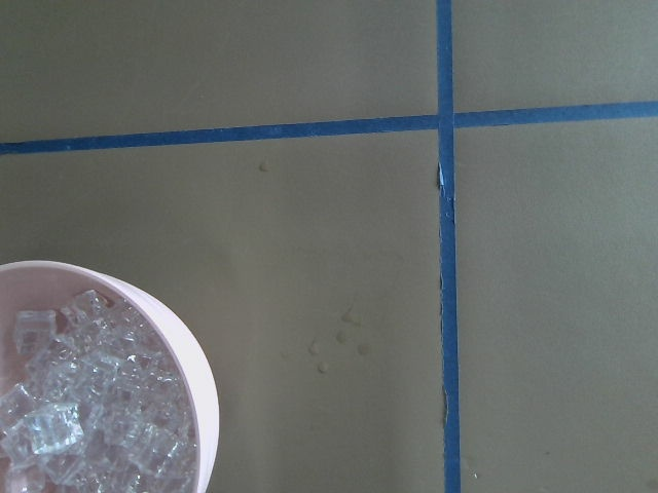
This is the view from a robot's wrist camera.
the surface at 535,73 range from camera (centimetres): 32.0
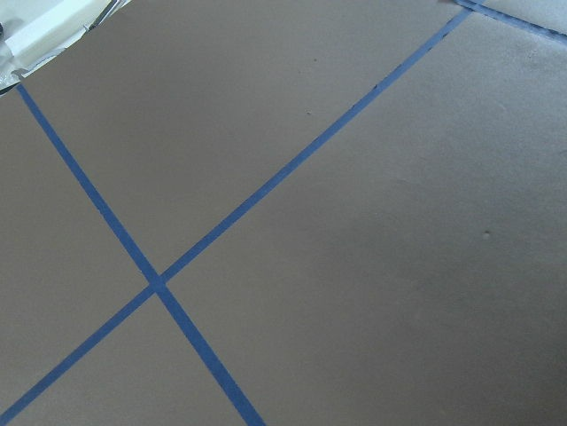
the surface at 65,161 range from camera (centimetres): 45.1
